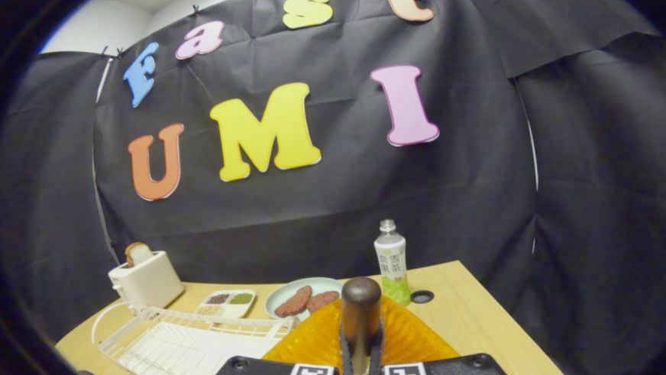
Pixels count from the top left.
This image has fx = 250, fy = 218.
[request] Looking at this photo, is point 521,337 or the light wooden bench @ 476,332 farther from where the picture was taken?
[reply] the light wooden bench @ 476,332
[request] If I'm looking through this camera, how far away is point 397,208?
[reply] 75.5 cm
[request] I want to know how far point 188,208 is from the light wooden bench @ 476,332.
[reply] 94.1 cm
